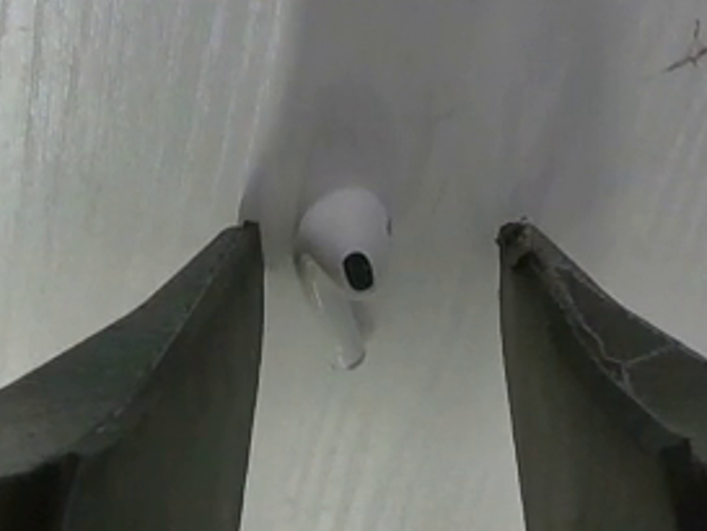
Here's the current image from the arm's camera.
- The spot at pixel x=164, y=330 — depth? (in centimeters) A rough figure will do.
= 10
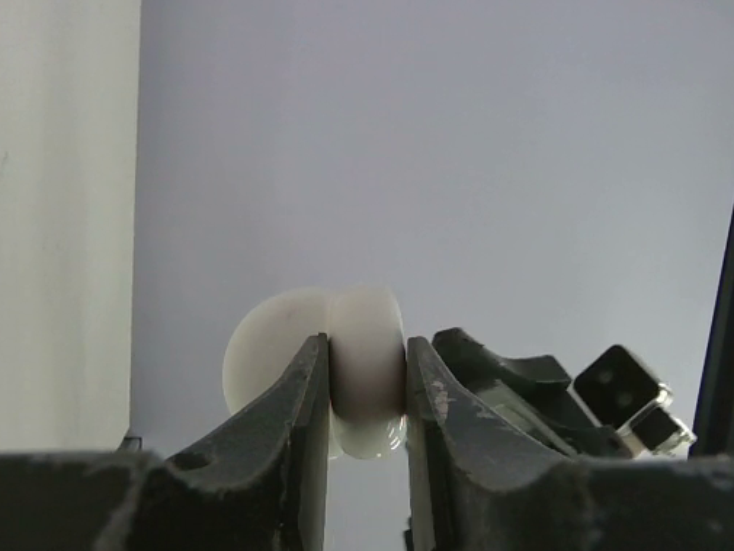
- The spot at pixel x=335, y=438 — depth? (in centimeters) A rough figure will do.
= 15
